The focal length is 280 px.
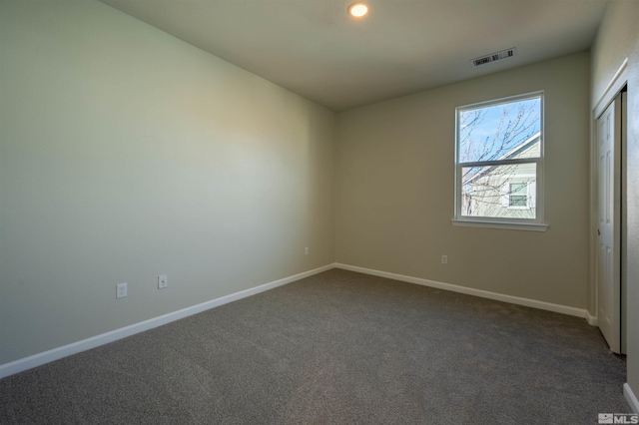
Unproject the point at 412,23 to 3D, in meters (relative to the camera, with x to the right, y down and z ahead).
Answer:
(0.79, -1.60, 2.36)

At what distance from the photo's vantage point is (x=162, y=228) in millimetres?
2584

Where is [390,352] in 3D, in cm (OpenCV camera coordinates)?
(54, 106, 211)

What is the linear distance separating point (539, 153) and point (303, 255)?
3152 mm

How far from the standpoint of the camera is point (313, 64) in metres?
3.09

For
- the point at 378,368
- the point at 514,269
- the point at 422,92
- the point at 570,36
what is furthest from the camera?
the point at 422,92

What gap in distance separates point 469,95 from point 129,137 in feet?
12.2

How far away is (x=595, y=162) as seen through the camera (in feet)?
8.42

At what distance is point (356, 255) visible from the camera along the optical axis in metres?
4.53

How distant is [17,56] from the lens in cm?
182

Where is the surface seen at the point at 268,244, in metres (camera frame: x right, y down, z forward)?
(-0.66, 0.42, 3.61)

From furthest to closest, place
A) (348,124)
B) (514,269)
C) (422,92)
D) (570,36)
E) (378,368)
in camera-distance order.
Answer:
(348,124)
(422,92)
(514,269)
(570,36)
(378,368)

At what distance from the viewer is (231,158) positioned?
3.15 metres

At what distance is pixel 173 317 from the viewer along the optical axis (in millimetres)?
2650

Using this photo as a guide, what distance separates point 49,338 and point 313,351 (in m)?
1.87

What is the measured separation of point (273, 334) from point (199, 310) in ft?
3.15

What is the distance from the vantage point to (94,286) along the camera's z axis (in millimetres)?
2182

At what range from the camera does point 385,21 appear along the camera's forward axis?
2342 millimetres

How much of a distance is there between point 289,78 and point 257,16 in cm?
117

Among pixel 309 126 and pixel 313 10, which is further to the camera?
pixel 309 126

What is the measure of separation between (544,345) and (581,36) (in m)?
2.72

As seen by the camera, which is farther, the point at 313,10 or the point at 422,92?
the point at 422,92

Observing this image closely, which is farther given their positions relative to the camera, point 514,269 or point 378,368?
point 514,269
